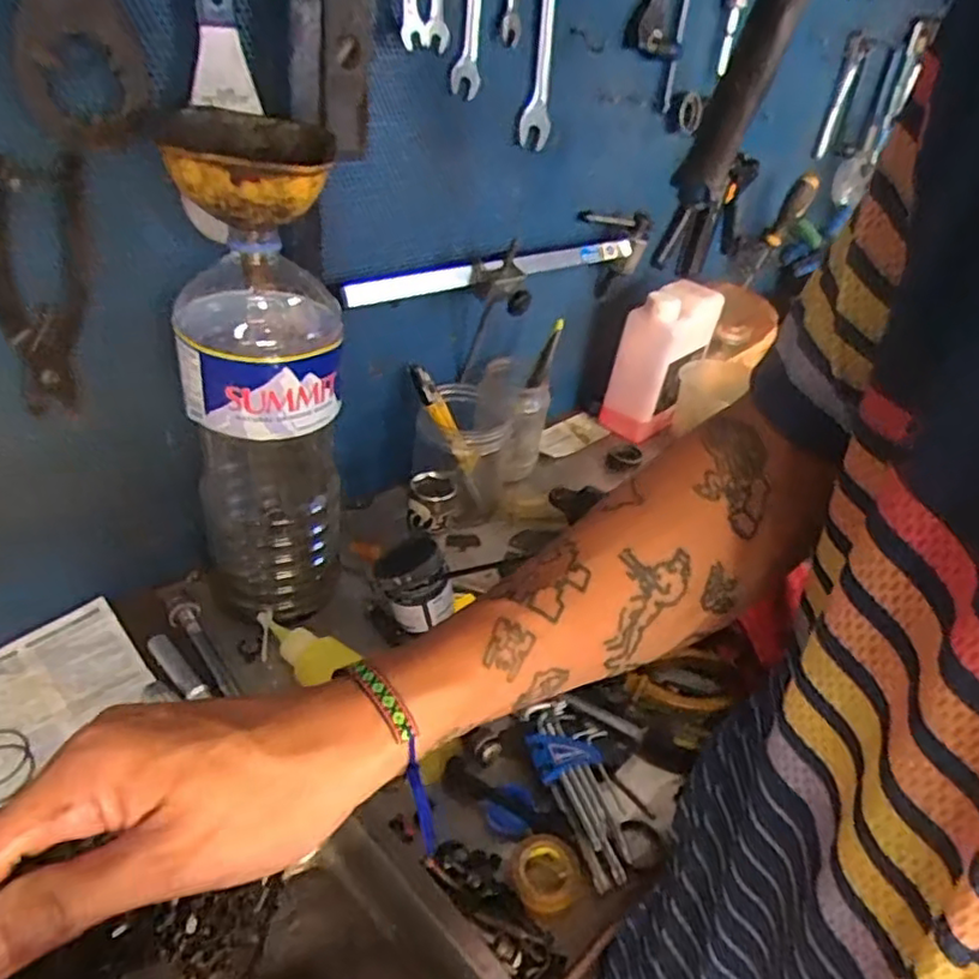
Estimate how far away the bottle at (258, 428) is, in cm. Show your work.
Endpoints: (245, 241), (301, 619)
Physical span: about 27.5 cm
Span in the image = sqrt((301 - 245)^2 + (619 - 241)^2) = 382 px
Focal length: about 700 px
Distance from the camera = focal length * physical span / span in the image = 700 * 27.5 / 382 = 50.4 cm
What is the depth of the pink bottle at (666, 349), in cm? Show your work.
Endpoints: (695, 281), (617, 435)
Physical span: about 21.1 cm
Span in the image = sqrt((695 - 617)^2 + (435 - 281)^2) = 173 px
Distance from the camera = focal length * physical span / span in the image = 700 * 21.1 / 173 = 85.4 cm
